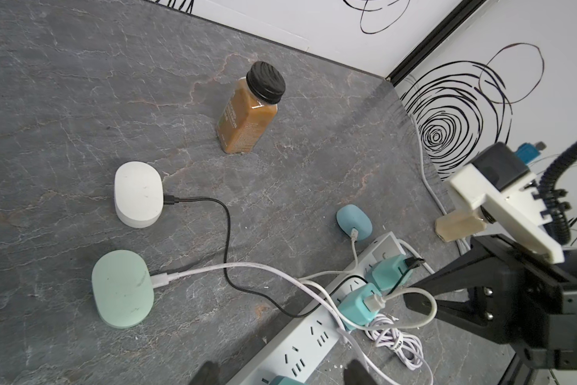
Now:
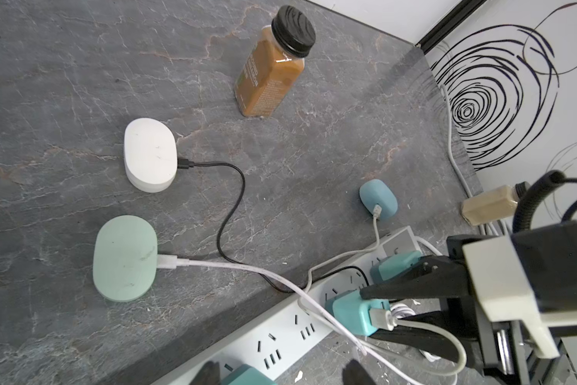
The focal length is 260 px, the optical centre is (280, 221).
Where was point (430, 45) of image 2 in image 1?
[398, 78]
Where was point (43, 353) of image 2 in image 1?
[36, 384]
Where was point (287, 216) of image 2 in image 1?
[268, 242]
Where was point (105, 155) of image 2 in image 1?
[97, 196]
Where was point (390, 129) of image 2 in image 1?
[363, 157]
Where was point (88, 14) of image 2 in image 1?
[82, 71]
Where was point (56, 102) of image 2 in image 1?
[52, 151]
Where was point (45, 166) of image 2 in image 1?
[41, 209]
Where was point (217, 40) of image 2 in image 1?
[200, 86]
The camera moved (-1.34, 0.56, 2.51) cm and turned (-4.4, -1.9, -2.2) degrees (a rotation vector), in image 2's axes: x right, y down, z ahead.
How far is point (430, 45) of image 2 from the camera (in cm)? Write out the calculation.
Same point in image 1: (398, 78)
Lens distortion: small, but non-square pixels can throw off triangulation
Depth by eye ≈ 71.2 cm
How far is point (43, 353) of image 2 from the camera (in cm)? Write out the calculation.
Same point in image 1: (36, 384)
Lens distortion: small, but non-square pixels can throw off triangulation
Depth by eye ≈ 17.1 cm
